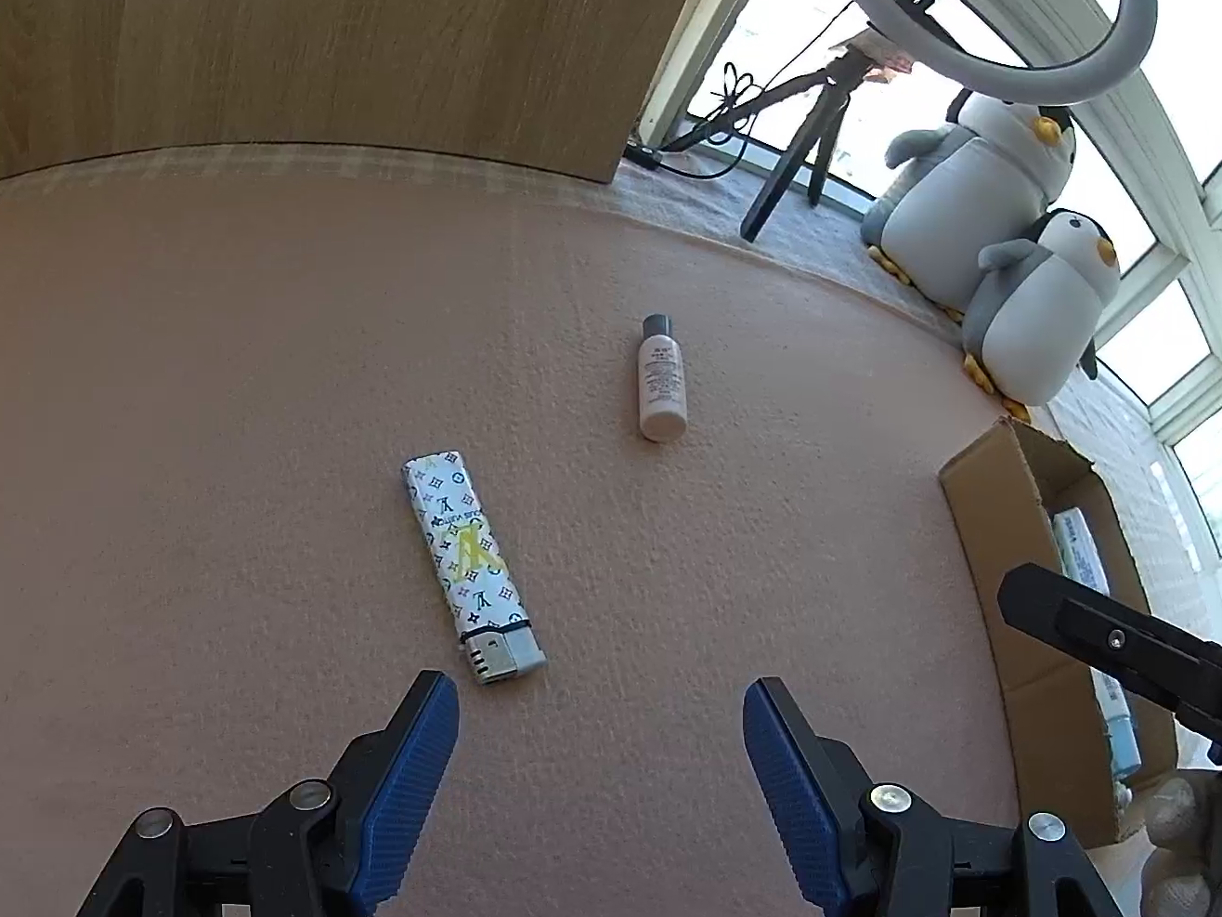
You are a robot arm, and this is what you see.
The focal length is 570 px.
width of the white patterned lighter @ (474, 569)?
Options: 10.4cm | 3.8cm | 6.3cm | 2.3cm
2.3cm
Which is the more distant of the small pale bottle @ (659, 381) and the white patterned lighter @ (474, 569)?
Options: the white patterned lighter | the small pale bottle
the small pale bottle
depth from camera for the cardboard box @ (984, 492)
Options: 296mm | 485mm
296mm
